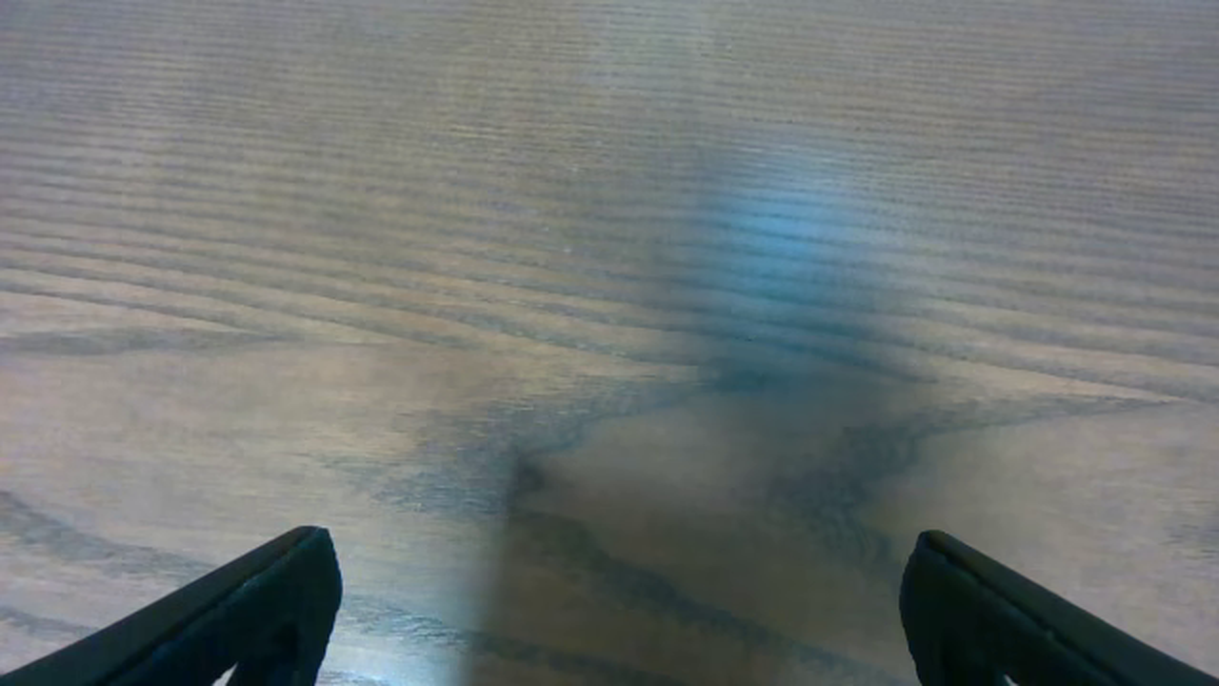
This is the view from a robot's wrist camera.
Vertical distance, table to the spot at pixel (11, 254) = 0.00 m.
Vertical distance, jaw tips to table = 0.07 m.
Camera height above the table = 0.17 m.
